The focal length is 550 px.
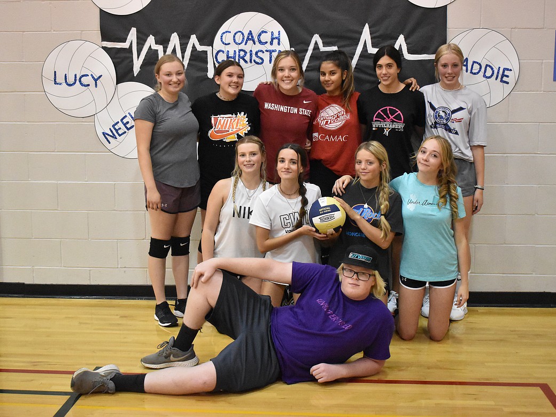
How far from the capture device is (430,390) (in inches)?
100

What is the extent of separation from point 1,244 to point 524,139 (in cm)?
384

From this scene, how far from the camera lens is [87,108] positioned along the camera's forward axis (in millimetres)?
3875

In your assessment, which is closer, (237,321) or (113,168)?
(237,321)

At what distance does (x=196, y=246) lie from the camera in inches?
155

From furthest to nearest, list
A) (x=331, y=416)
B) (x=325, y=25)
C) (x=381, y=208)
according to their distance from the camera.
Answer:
(x=325, y=25) > (x=381, y=208) > (x=331, y=416)

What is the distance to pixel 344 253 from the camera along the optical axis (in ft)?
10.1

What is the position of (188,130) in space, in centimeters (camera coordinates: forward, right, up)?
(338, -55, 48)

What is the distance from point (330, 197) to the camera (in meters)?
3.21

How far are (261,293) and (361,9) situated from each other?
6.66ft

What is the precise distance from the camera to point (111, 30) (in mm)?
3791

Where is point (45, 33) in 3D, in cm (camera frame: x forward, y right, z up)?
(385, -164, 123)

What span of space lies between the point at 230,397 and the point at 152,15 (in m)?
2.63

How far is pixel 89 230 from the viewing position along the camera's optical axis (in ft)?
13.1

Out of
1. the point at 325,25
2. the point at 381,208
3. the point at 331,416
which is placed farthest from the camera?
the point at 325,25

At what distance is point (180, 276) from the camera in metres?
3.62

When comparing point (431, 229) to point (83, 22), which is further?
point (83, 22)

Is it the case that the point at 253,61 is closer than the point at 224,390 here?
No

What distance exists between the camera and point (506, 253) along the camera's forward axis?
3.88 m

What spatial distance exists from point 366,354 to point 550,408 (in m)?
0.82

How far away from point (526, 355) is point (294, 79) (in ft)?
6.73

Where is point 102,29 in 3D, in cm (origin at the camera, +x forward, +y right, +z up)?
(380, -122, 125)

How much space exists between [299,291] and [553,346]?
1.59m
